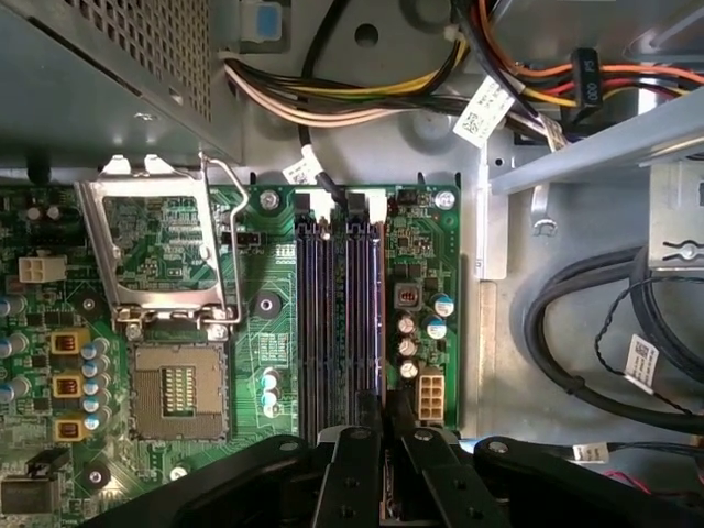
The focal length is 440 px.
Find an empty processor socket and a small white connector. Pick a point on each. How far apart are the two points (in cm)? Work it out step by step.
Empty processor socket: at (176, 391), depth ≈ 18.2 cm
Small white connector: at (430, 393), depth ≈ 17.2 cm
Gap across the image ≈ 10.5 cm
Depth gap = 18.2 - 17.2 = 1.0 cm
Straight-line distance = √(gap across the image² + depth gap²) = √(10.5² + 1.0²) = 10.5 cm
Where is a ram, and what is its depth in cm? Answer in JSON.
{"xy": [377, 317], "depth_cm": 16.8}
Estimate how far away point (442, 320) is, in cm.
17.7
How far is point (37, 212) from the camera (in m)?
0.16
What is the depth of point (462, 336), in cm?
19.2
